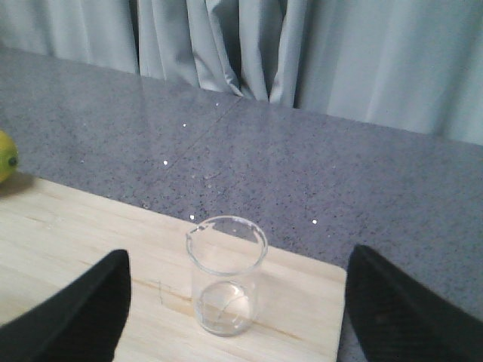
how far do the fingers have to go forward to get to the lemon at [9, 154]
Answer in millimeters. 217 millimeters
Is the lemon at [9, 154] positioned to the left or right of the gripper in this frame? left
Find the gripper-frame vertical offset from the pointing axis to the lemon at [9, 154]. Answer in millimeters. down: 29 millimeters
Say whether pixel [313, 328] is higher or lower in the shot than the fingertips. lower
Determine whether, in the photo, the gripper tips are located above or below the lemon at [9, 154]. below
